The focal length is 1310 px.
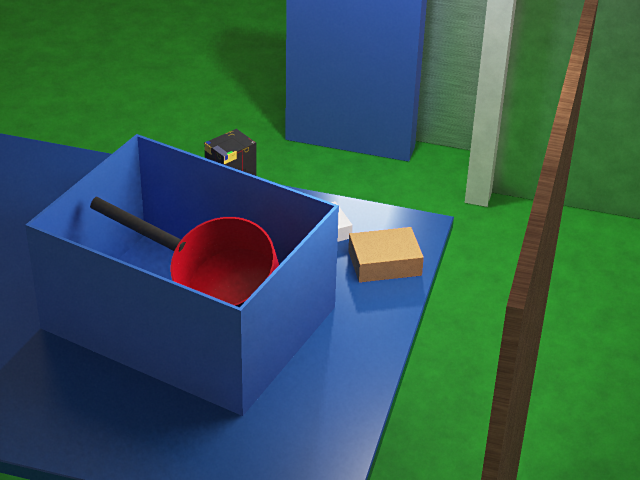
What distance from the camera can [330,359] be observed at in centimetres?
216.4

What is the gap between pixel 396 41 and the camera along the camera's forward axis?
3.716 meters

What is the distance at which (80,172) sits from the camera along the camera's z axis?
8.405ft

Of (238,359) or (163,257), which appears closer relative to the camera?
(238,359)

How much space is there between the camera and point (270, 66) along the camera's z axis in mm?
4374

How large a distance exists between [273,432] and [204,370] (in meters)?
0.144

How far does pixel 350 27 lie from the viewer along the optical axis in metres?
3.730

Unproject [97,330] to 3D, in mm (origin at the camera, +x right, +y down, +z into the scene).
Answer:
(-361, 147, 2129)

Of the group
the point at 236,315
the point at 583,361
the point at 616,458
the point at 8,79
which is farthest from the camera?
the point at 8,79

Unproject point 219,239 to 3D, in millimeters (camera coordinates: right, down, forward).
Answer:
(-167, -1, 2181)

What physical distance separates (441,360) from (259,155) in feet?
3.304

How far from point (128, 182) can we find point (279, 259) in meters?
0.299

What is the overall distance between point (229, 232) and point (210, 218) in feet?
0.441

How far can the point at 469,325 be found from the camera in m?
3.386

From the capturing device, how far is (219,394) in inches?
81.07

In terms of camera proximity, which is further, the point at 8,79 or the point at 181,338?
the point at 8,79

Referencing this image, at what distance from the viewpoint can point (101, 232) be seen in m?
2.271
